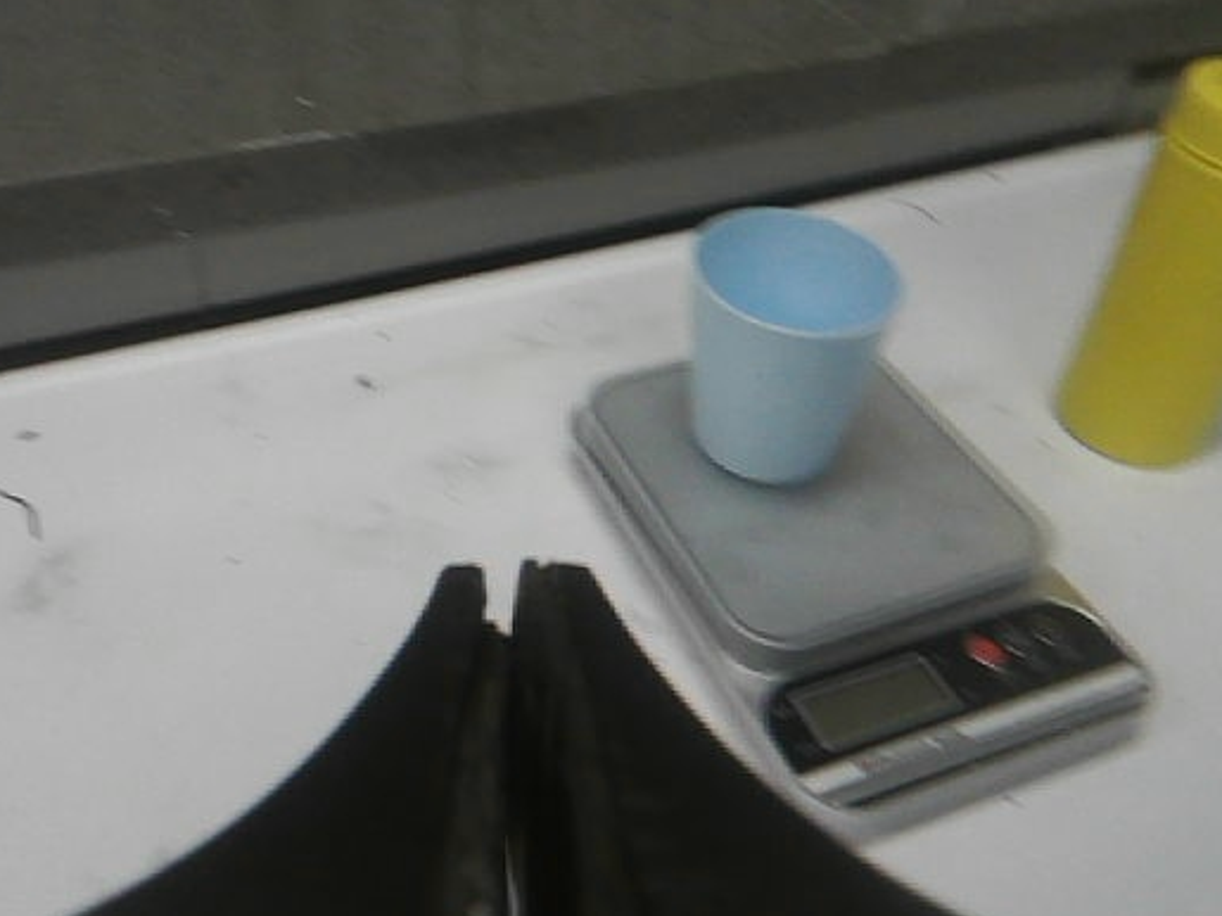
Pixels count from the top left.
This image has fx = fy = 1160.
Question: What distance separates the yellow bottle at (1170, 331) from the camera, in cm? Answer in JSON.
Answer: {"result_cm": 48.3}

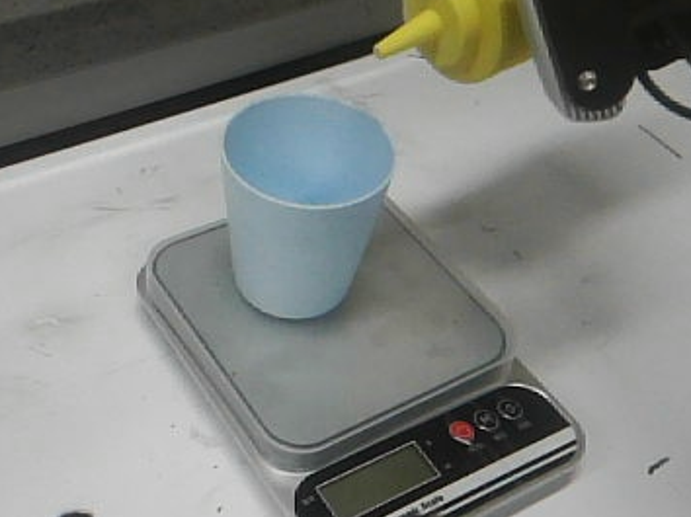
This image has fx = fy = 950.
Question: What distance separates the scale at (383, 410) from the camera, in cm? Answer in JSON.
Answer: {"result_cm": 42.7}

